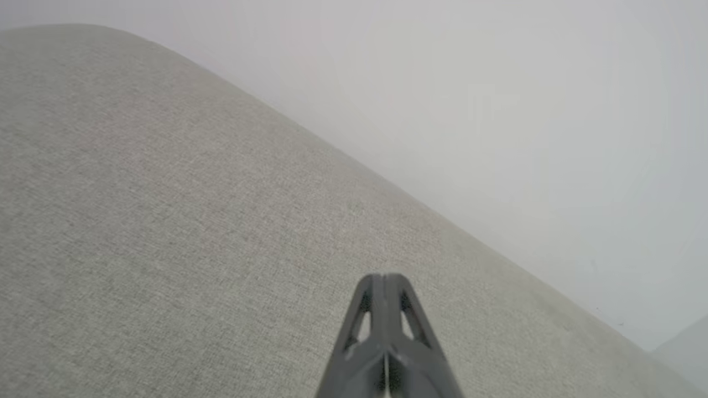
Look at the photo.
**Quick one: depth of point [228, 368]?
(A) 135.4 centimeters
(B) 20.2 centimeters
(C) 71.8 centimeters
(D) 38.0 centimeters**
B

**How far away from the viewer does point [693, 228] sit?
(A) 38.9 centimeters
(B) 97.4 centimeters
(C) 61.6 centimeters
(D) 154.0 centimeters**
C

**Compare the depth of point [105, 322] and point [261, 105]. Which is farther?
(A) point [105, 322]
(B) point [261, 105]**
B

**Find the depth of point [354, 131].
(A) 123.9 centimeters
(B) 62.2 centimeters**
B

**Does point [653, 371] or point [586, 85] sit farther from the camera?
(A) point [586, 85]
(B) point [653, 371]**
A

